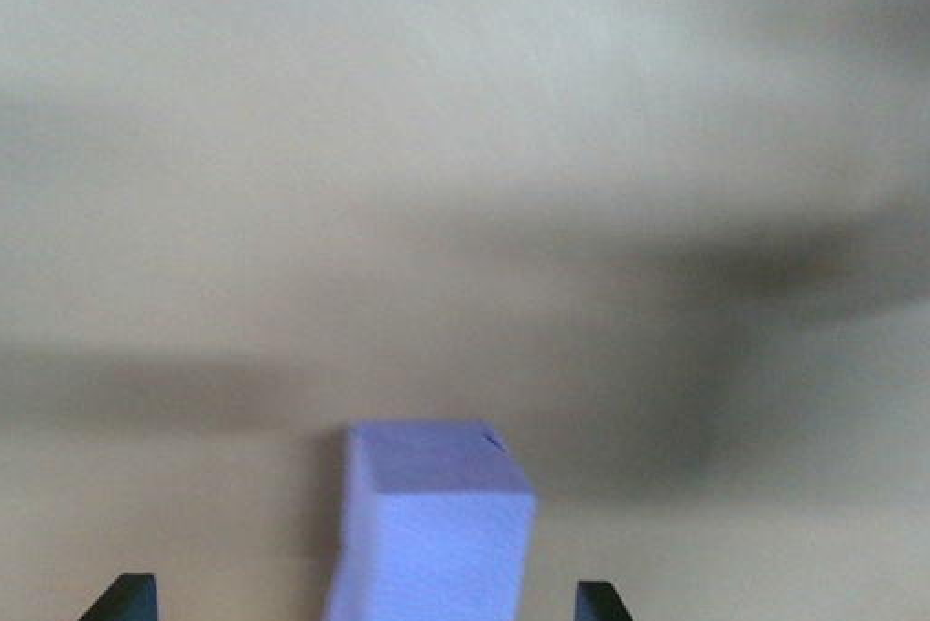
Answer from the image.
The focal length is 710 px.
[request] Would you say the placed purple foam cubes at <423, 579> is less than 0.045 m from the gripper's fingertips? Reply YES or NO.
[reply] NO
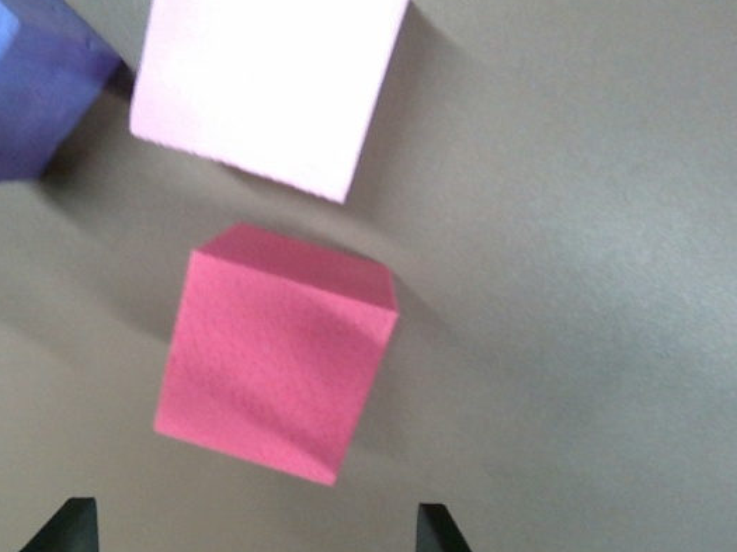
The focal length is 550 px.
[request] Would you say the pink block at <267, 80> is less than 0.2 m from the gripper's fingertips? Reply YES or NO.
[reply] YES
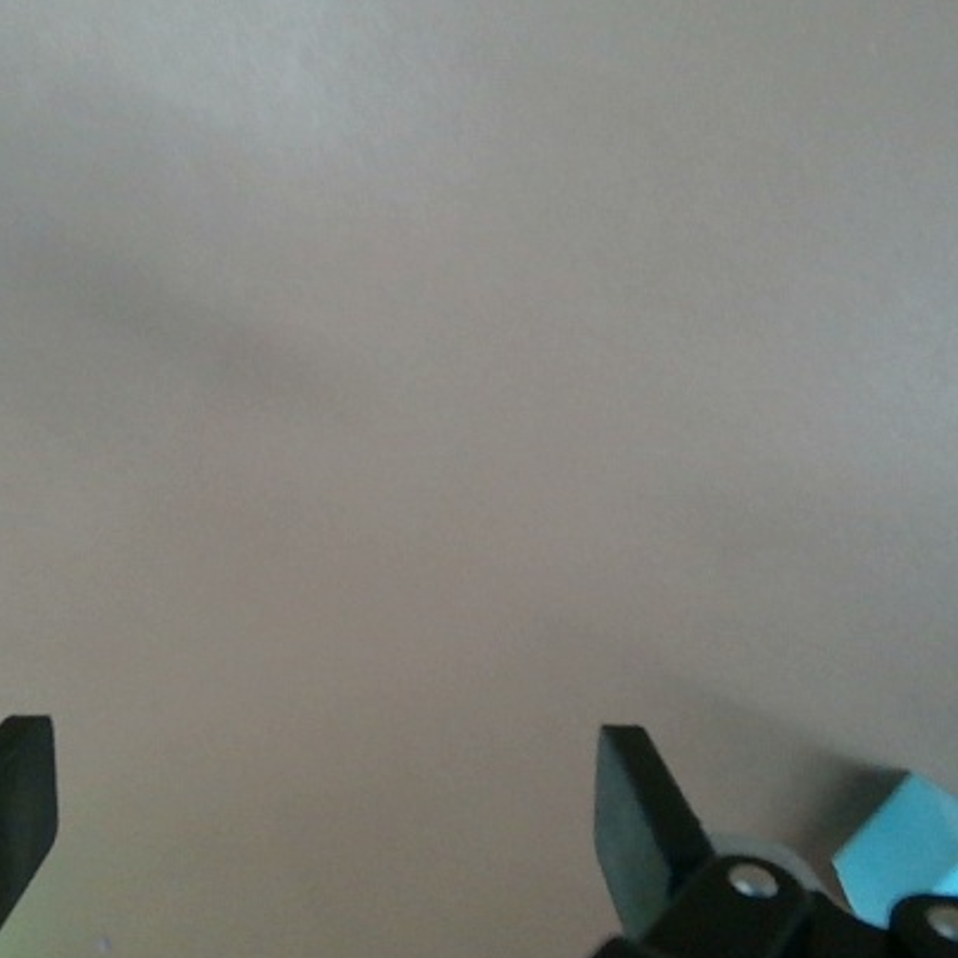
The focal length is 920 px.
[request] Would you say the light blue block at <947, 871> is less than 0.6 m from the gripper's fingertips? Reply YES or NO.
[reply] YES
